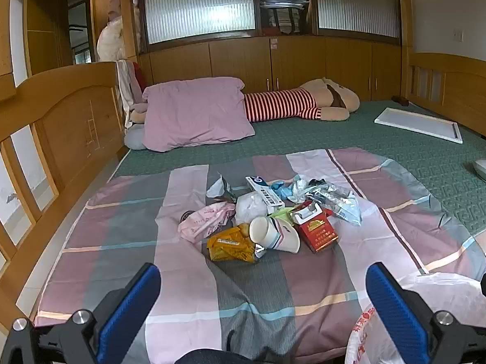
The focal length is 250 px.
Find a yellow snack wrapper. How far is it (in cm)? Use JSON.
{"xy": [232, 247], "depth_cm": 42.3}
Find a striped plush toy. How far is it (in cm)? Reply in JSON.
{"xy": [301, 105], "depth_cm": 126.9}
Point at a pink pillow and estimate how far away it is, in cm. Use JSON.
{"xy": [195, 116], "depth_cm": 105.0}
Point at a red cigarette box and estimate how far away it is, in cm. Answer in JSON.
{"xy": [316, 232], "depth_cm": 47.9}
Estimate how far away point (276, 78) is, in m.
1.520
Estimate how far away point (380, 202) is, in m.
0.605
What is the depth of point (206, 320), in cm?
36.3
